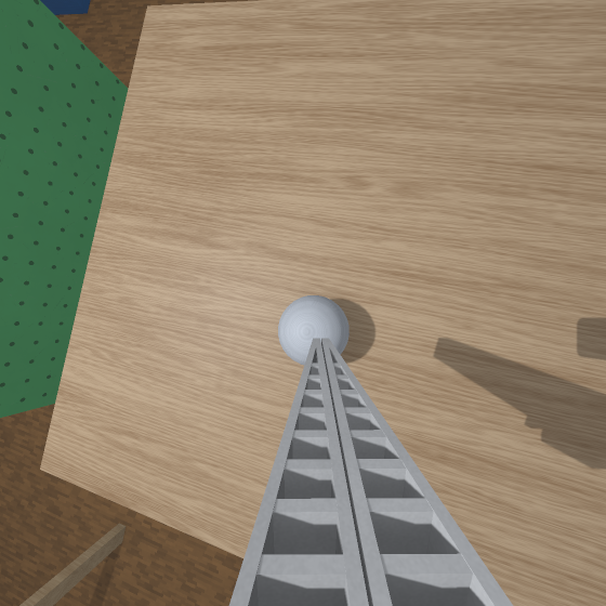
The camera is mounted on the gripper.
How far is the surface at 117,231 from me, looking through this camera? 35.5 centimeters.
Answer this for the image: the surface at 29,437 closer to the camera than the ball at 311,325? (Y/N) N
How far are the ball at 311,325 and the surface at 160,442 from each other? I get 24.5 centimeters.
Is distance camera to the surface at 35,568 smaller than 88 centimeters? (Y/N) N
